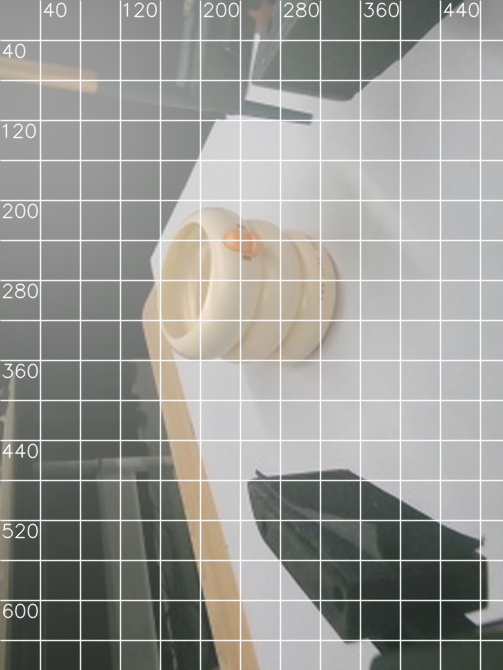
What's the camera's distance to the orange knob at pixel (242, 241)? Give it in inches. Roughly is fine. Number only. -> 10
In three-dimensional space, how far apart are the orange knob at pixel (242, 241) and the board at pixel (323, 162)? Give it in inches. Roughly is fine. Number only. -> 5
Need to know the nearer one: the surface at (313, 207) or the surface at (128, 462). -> surface at (313, 207)
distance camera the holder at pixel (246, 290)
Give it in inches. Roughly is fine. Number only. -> 10
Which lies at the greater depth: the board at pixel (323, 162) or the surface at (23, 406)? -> surface at (23, 406)
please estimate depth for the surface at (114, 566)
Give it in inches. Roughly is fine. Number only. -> 60
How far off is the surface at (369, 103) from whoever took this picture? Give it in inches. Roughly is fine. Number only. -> 12
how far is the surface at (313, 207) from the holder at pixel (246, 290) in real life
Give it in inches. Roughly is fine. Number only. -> 5
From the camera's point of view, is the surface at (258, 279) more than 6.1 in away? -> yes
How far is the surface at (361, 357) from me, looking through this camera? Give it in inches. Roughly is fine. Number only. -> 12
